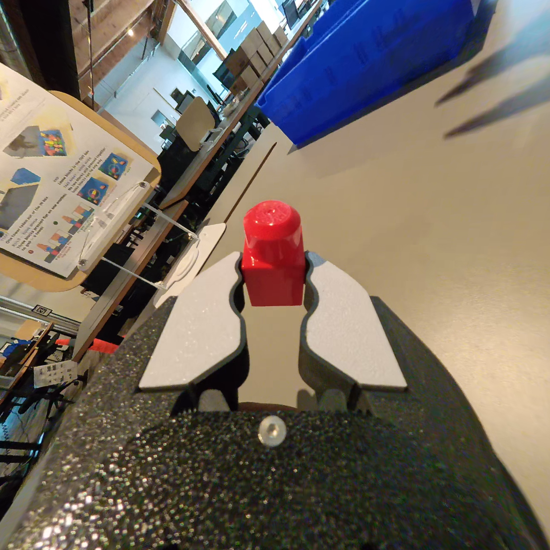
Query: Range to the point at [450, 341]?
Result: 13 cm.
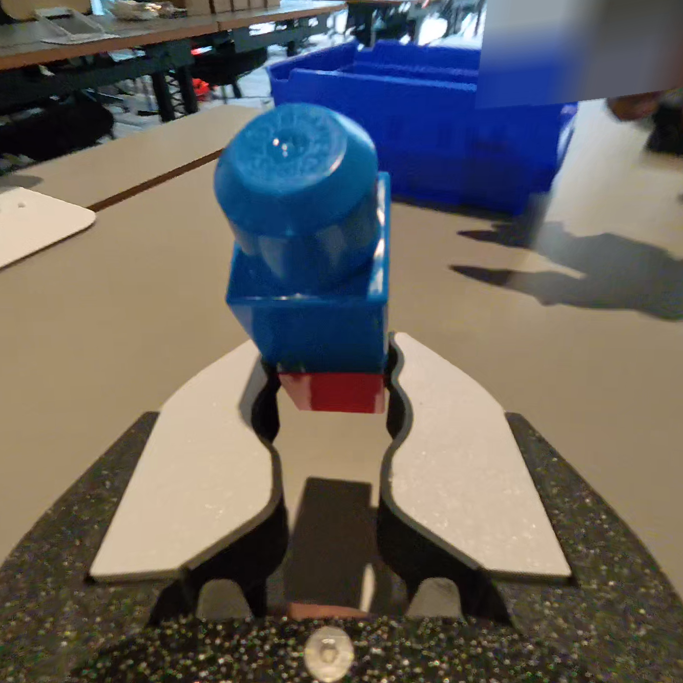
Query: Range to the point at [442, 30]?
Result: 489 cm.
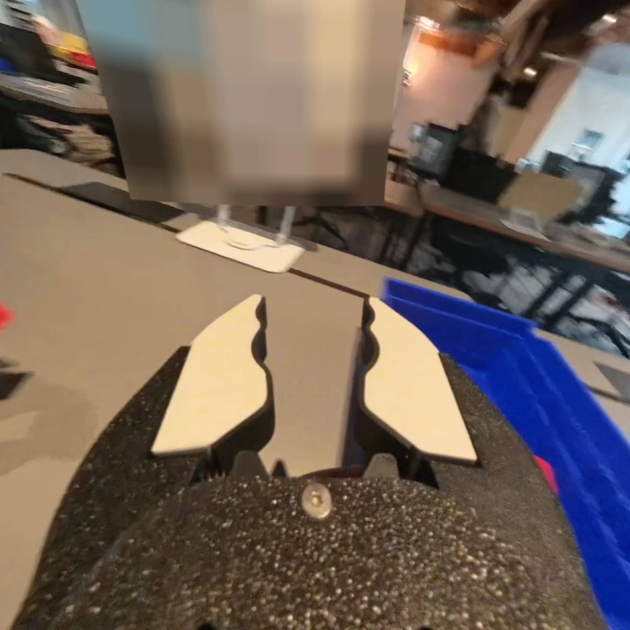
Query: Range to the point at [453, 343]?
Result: 40 cm.
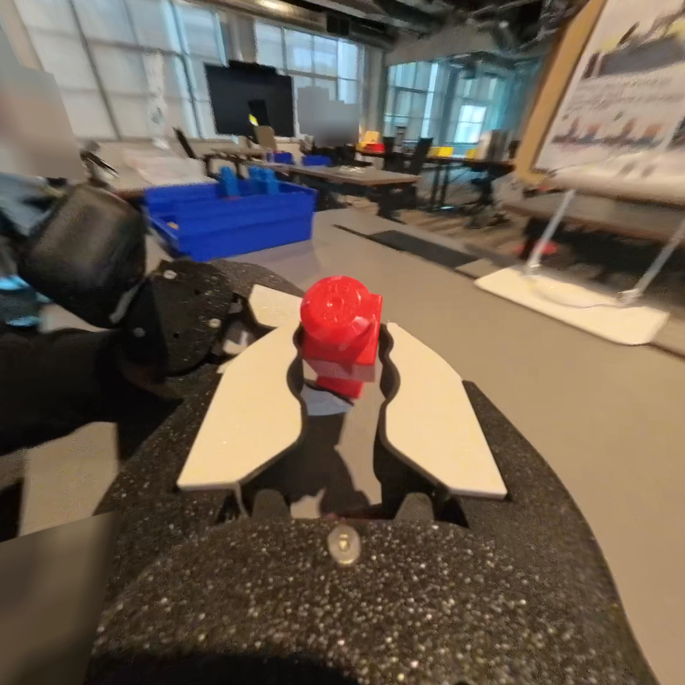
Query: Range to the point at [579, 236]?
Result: 153 cm.
